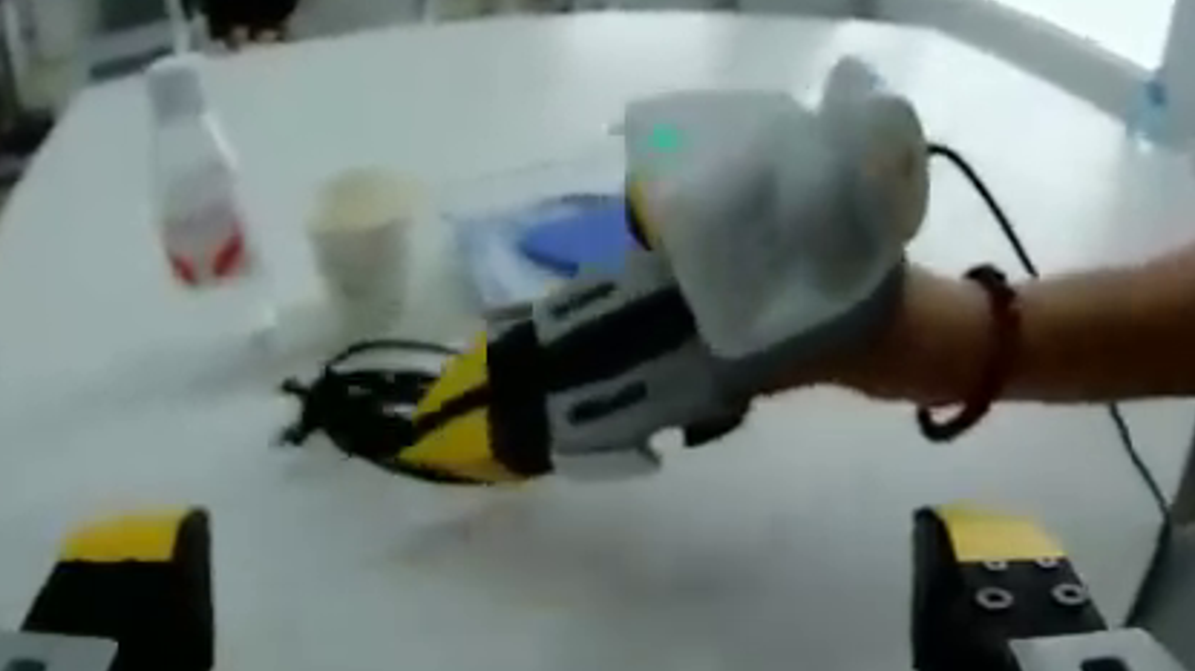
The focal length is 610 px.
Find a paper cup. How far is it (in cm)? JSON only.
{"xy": [364, 217], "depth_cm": 31.6}
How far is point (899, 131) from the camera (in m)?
0.11
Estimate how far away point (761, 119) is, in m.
0.13
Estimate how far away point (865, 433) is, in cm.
30.3
